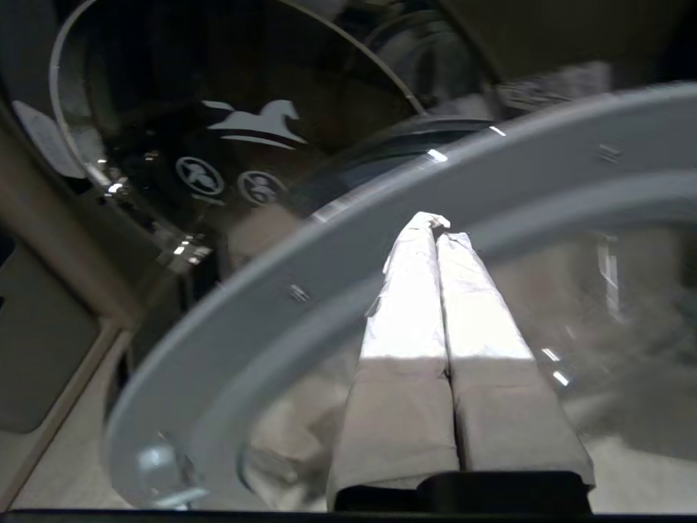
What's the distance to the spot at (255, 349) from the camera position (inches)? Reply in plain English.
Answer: The depth of the spot at (255, 349) is 7.7 in.
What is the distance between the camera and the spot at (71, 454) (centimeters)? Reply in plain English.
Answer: The distance between the lens and the spot at (71, 454) is 94.4 cm.
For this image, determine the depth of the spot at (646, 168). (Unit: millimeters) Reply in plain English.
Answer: Measured from the camera, the spot at (646, 168) is 174 mm away.
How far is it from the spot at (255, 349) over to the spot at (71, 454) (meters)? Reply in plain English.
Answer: The distance from the spot at (255, 349) to the spot at (71, 454) is 0.949 m.
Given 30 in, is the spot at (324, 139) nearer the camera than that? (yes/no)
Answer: Yes.
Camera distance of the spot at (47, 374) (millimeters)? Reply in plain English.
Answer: From the viewpoint of this photo, the spot at (47, 374) is 900 mm away.
